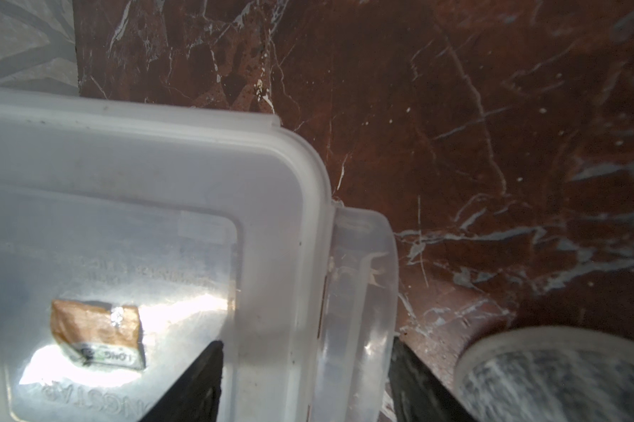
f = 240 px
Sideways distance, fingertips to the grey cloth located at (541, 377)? About 86 millimeters right.
